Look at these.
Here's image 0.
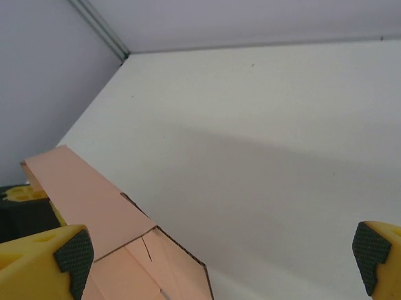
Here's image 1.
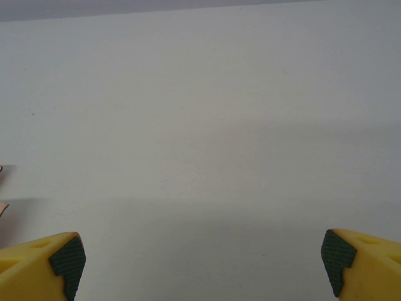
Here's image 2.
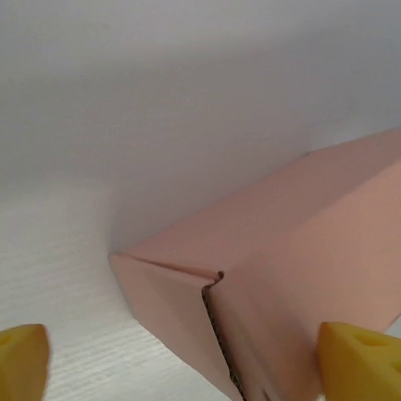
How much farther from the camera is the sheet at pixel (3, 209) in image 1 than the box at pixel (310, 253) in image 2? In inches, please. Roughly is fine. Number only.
3
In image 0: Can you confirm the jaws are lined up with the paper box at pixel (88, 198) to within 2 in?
No
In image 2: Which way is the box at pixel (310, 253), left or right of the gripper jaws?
right
